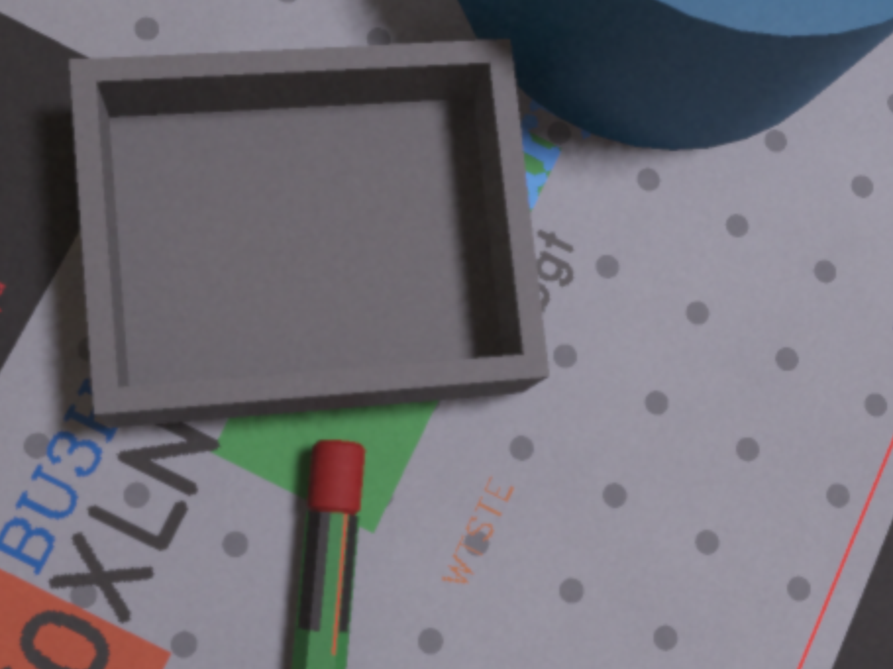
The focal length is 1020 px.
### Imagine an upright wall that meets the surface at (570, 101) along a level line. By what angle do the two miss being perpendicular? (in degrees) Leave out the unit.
90

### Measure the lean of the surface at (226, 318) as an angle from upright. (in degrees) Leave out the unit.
90

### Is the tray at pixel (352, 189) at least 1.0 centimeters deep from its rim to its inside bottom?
Yes.

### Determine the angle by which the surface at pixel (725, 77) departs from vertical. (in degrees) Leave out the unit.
0

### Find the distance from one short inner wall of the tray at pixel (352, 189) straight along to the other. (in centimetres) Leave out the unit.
7.2

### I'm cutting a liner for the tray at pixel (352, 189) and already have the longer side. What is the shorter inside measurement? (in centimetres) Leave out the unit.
5.5

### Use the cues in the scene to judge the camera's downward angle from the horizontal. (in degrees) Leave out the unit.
74

